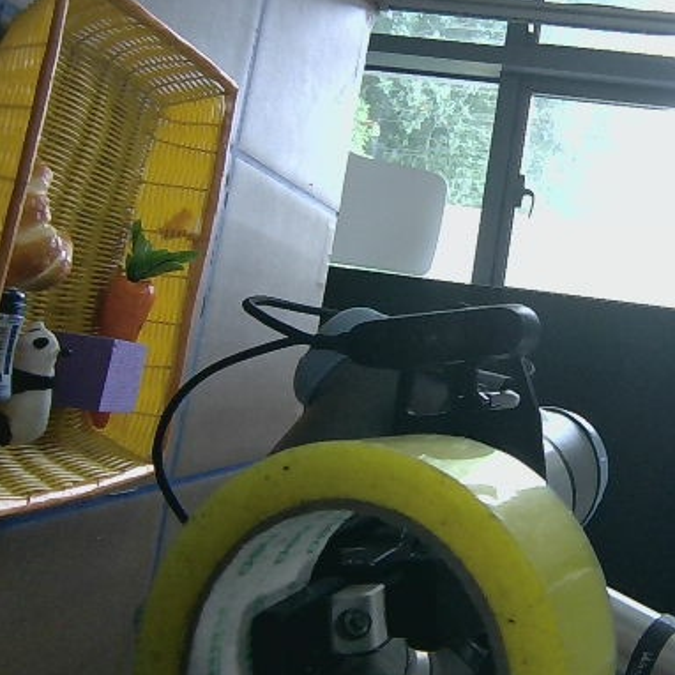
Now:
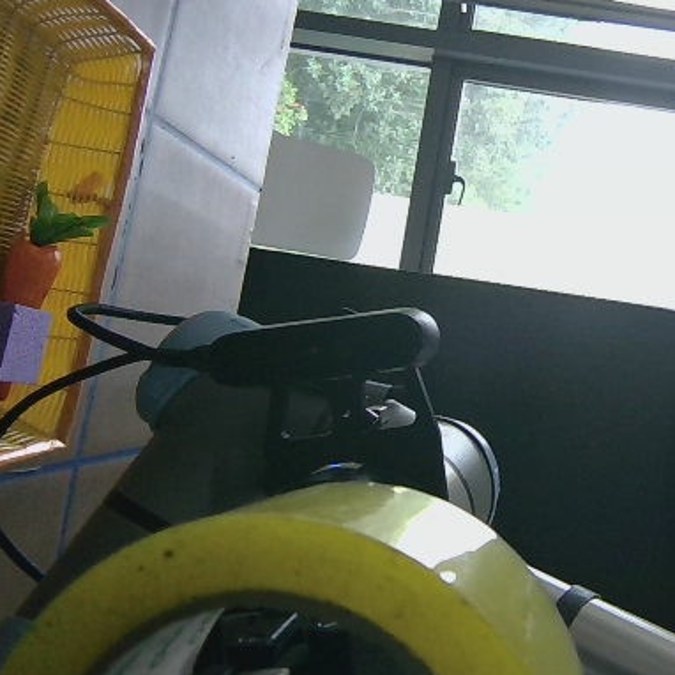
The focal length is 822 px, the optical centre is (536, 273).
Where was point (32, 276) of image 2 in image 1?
[129, 310]
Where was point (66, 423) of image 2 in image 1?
[159, 448]
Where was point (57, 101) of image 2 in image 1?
[149, 144]
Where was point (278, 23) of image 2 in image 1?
[352, 53]
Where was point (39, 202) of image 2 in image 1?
[135, 239]
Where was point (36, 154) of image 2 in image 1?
[130, 195]
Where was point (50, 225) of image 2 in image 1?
[144, 261]
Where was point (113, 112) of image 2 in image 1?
[201, 151]
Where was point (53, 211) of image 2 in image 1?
[148, 247]
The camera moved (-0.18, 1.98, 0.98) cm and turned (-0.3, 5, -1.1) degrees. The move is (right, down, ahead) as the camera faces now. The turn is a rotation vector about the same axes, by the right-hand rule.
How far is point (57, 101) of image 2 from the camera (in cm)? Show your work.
Match in image 1: (149, 144)
Lens distortion: small
With the camera's turn undone = (149, 144) rotated by (0.3, -5, 1.1) degrees = (60, 125)
Parallax in y = 125 - 101 = 24 px
Pixels from centre = 125 - 273 = -148 px
Depth = (focal length * move down - pixels from centre * move ahead) / parallax = (822 * 1.98 - (-148) * 0.98) / 24 = (1627.56 - (-145.04)) / 24 = 1772.6 / 24 = 73.9 cm
